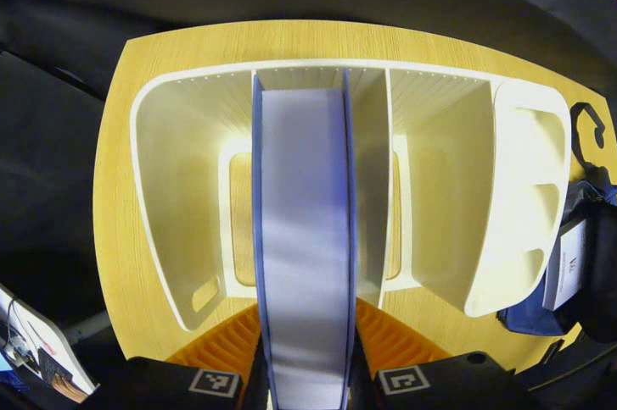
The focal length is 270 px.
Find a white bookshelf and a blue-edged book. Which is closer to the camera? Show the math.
White bookshelf: at (176, 161), depth ≈ 19.8 cm
Blue-edged book: at (305, 246), depth ≈ 10.6 cm
Depths: 10.6 < 19.8
Answer: blue-edged book
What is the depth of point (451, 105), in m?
0.20
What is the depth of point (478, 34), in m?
0.30
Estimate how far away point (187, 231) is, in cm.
21.7
